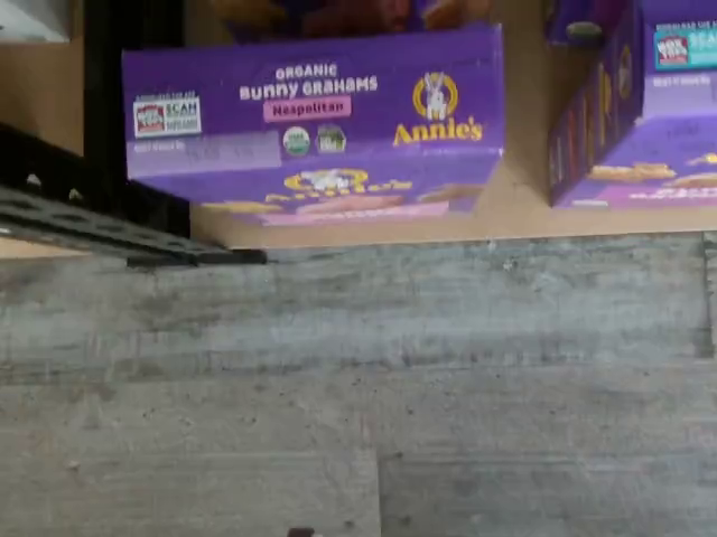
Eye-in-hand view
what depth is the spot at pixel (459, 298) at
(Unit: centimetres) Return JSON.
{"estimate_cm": 50.0}
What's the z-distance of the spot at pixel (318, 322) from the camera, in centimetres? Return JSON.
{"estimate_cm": 51.2}
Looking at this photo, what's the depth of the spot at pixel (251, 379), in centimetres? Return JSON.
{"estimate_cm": 51.4}
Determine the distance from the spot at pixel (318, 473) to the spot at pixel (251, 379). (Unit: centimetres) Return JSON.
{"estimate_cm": 8.6}
